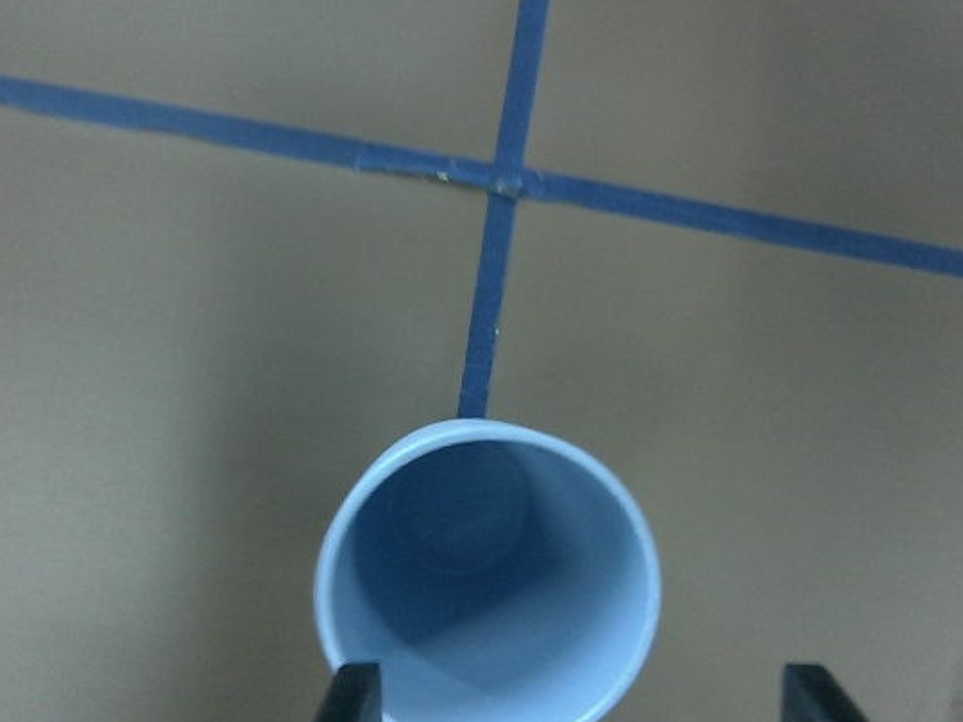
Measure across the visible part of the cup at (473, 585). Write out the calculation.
Real size ≈ 8.1 cm
Edge pixels: (335, 516), (639, 668)
Size in pixels = √((639 - 335)² + (668 - 516)²) = 340 px
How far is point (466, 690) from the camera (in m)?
0.218
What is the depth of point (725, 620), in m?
0.313
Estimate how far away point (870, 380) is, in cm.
31.3
